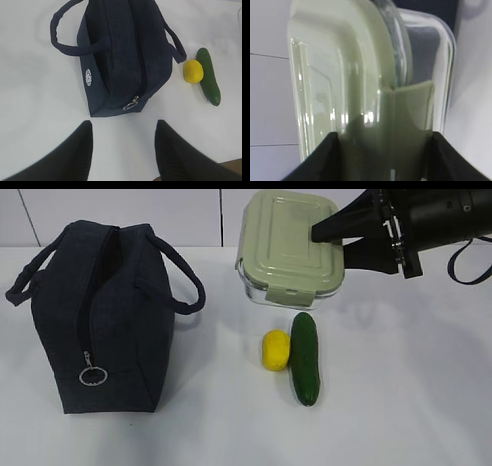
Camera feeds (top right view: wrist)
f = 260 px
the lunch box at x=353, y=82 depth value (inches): 3.8
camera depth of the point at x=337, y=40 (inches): 3.9
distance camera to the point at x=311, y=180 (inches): 3.1
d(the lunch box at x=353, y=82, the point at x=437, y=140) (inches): 1.6
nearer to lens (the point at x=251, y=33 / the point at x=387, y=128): point at x=387, y=128
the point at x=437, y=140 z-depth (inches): 4.0
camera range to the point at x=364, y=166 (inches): 4.1
